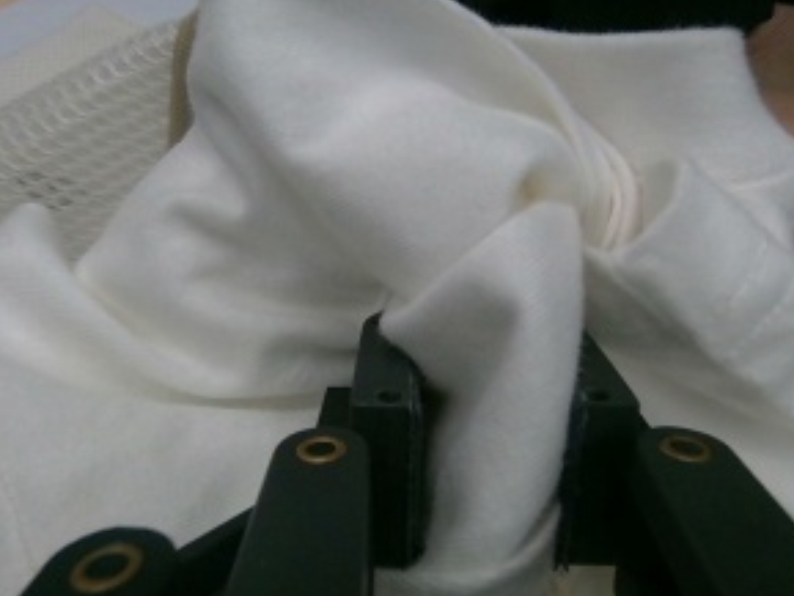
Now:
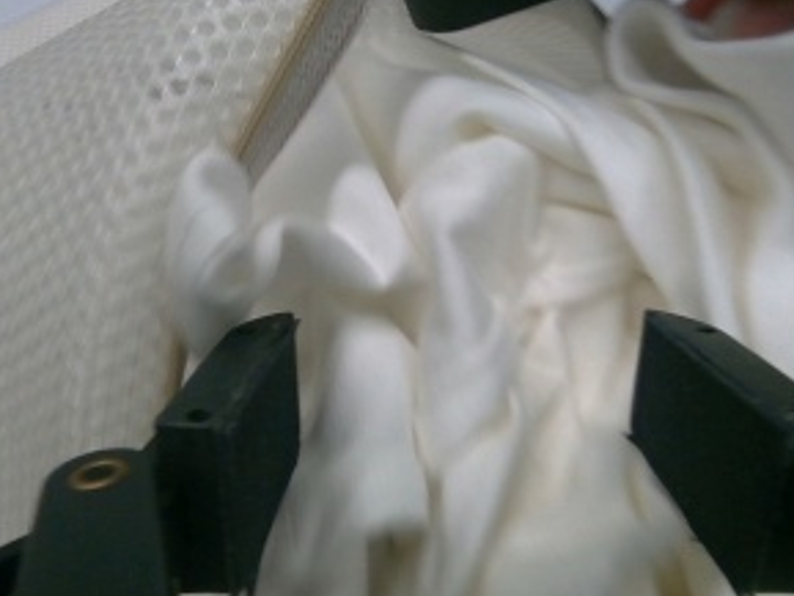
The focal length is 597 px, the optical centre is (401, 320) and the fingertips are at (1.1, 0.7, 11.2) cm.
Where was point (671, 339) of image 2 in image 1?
[436, 388]
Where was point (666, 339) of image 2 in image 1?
[433, 389]
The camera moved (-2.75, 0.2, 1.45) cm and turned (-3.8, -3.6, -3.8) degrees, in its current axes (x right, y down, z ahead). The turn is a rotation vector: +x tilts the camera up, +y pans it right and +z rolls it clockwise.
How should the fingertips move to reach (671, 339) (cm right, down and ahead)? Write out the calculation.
In image 1: (436, 388)
Lens distortion: small
With the camera's turn undone = (436, 388) rotated by (3.8, 3.6, 3.8) degrees = (470, 352)
Shift in x = 470 - 671 = -201 px
Pixels from centre = 470 - 401 = 69 px
Depth = (focal length * move right - pixels from centre * move ahead) / shift = (597 * (-2.75) - 69 * 1.45) / (-201) = (-1641.75 - 100.05) / (-201) = -1741.8 / (-201) = 8.7 cm
Right of the camera = (x - centre x) * depth / focal length = (671 - 401) * 8.7 / 597 = 3.9 cm
Down from the camera = (y - centre y) * depth / focal length = (339 - 320) * 8.7 / 597 = 0.3 cm
Offset = (right, down, depth) - fingertips = (3.9, 0.3, 8.7) - (1.1, 0.7, 11.2) = (2.8, -0.4, -2.5) cm
If I closed now, would that point be between the fingertips? maybe
